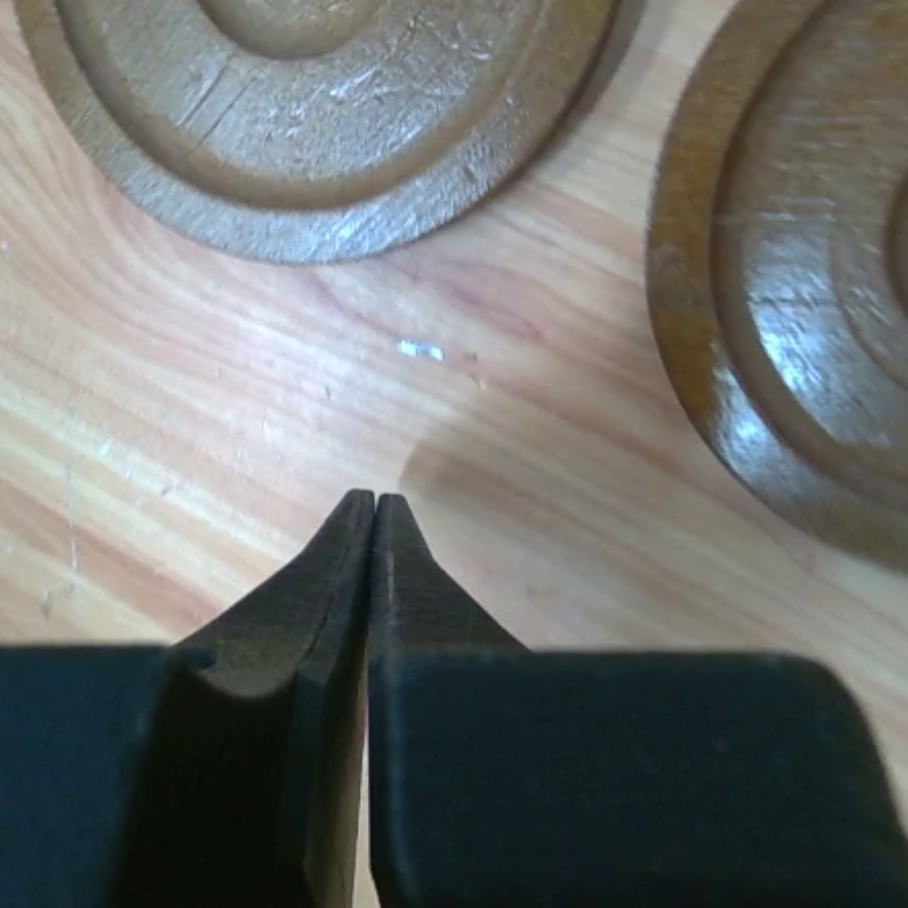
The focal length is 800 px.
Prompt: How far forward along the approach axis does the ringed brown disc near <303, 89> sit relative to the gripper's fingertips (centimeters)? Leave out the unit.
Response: 4.7

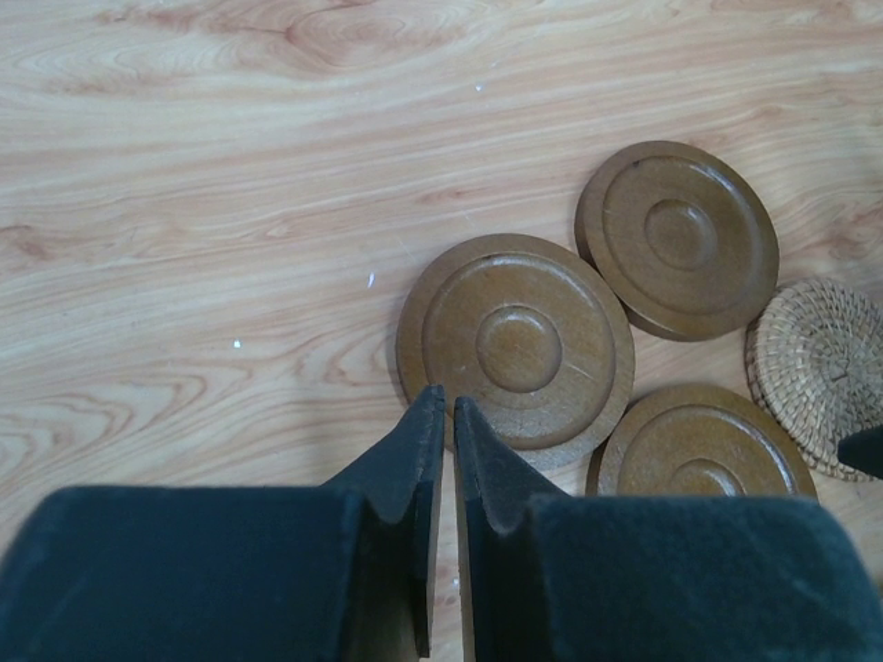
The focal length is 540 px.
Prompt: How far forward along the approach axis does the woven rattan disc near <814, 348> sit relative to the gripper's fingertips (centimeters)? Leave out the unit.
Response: 9.0

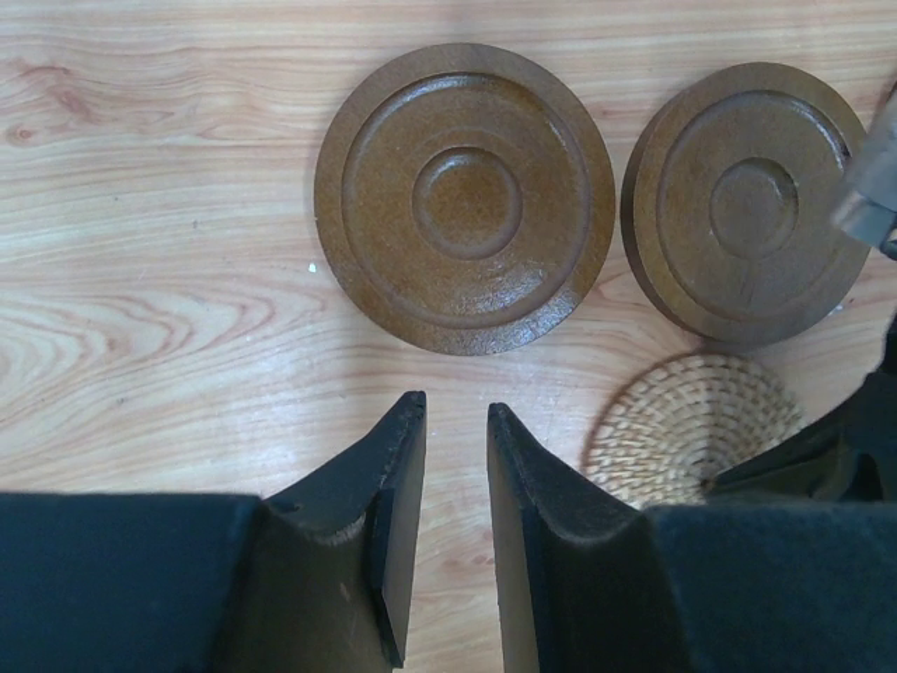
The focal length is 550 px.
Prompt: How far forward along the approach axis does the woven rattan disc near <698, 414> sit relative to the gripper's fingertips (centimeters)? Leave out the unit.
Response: 4.6

